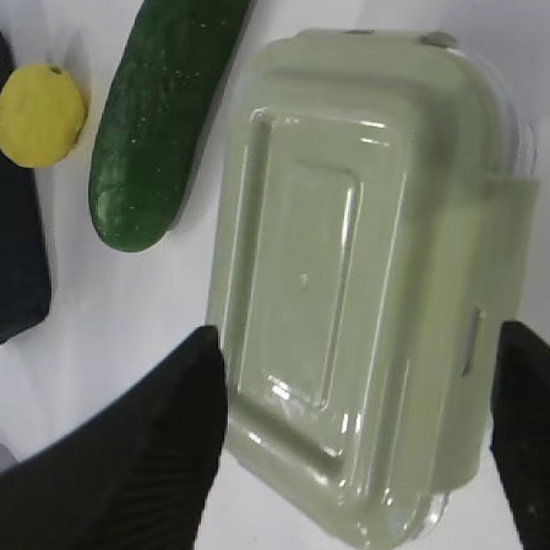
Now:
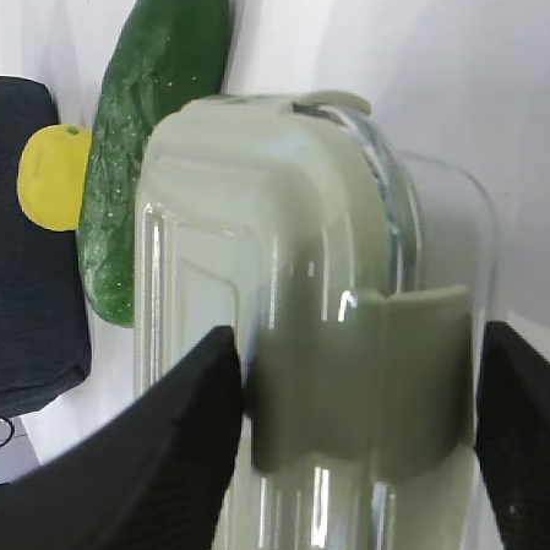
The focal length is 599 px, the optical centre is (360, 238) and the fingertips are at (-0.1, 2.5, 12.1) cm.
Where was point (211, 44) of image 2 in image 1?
out of view
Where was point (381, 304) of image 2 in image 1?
[497, 181]
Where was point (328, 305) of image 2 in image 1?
[457, 181]
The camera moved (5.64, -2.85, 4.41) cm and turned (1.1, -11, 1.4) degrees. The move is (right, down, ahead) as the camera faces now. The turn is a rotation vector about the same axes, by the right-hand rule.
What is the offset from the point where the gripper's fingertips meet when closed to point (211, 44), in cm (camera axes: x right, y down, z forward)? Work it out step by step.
In image 1: out of view, so can't triangulate
Depth ≈ 24.1 cm
Right of the camera = (x − centre x) × depth ÷ focal length = (211 − 360) × 24.1 ÷ 599 = -6.0 cm
Down from the camera = (y − centre y) × depth ÷ focal length = (44 − 238) × 24.1 ÷ 599 = -7.8 cm
Offset = (right, down, depth) − fingertips = (-6.0, -7.8, 24.1) − (-0.1, 2.5, 12.1) = (-5.9, -10.3, 12.0) cm
If I closed now, would that point be between the fingertips? no
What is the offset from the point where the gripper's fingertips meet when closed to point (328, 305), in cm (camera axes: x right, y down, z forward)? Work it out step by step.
In image 1: (457, 181)
Lens distortion: small
With the camera's turn undone = (457, 181) rotated by (-1.1, 11, -1.4) degrees = (579, 186)
Parallax in x = 579 − 328 = 251 px
Pixels from centre = 579 − 360 = 219 px
Depth = (focal length × move right − pixels from centre × move ahead) ÷ parallax = (599 × 5.64 − 219 × 4.41) ÷ 251 = (3378.36 − 965.79) ÷ 251 = 2412.57 ÷ 251 = 9.6 cm
Right of the camera = (x − centre x) × depth ÷ focal length = (328 − 360) × 9.6 ÷ 599 = -0.5 cm
Down from the camera = (y − centre y) × depth ÷ focal length = (305 − 238) × 9.6 ÷ 599 = 1.1 cm
Offset = (right, down, depth) − fingertips = (-0.5, 1.1, 9.6) − (-0.1, 2.5, 12.1) = (-0.4, -1.4, -2.5) cm
If I closed now, would that point be between the fingertips? no
